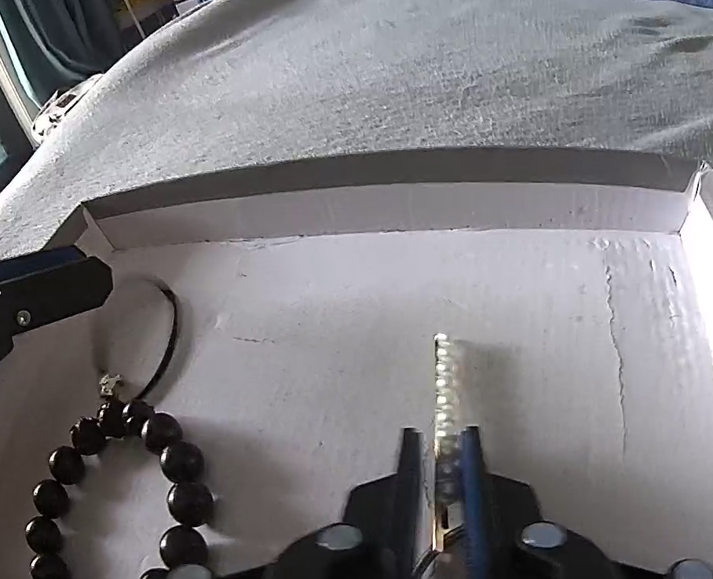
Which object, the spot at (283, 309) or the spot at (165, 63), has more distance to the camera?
The spot at (165, 63)
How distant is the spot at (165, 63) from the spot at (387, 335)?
Approx. 477 millimetres
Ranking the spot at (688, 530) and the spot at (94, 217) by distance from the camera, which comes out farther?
The spot at (94, 217)
